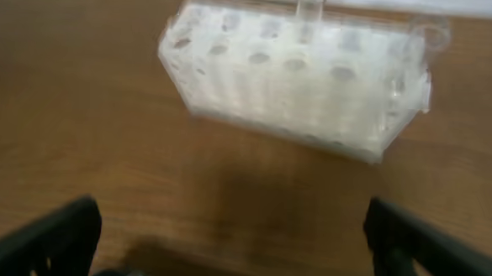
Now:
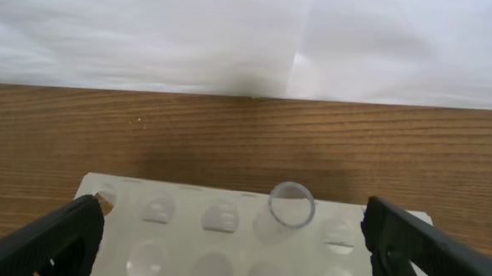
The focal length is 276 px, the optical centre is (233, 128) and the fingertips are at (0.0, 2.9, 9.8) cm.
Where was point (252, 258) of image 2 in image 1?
[287, 47]
